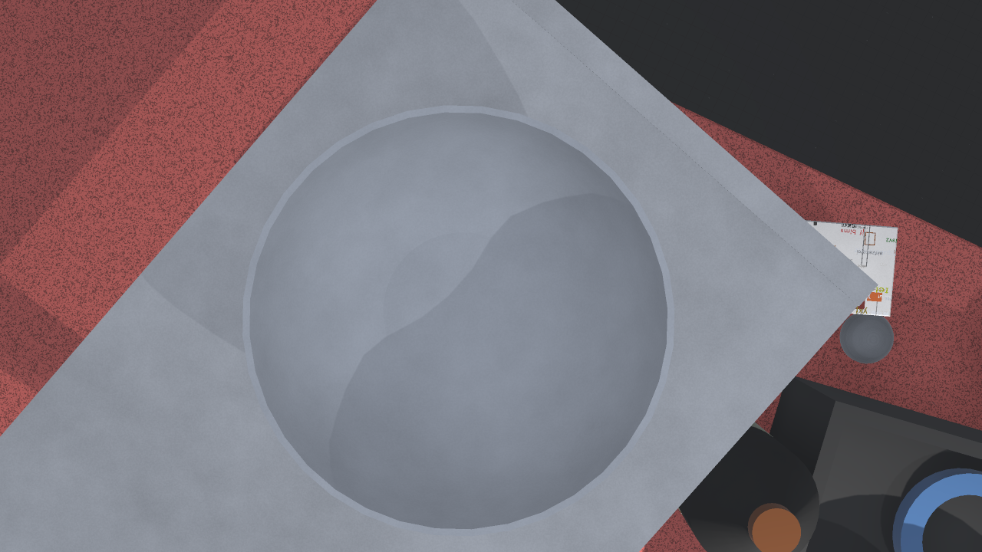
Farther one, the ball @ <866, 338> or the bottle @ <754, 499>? The ball.
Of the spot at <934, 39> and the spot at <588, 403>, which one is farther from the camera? The spot at <934, 39>.
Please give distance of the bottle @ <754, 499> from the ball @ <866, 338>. 29 cm.
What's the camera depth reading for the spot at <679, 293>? 68 cm.
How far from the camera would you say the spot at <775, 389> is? 68 cm.
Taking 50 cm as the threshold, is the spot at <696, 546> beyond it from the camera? Yes.
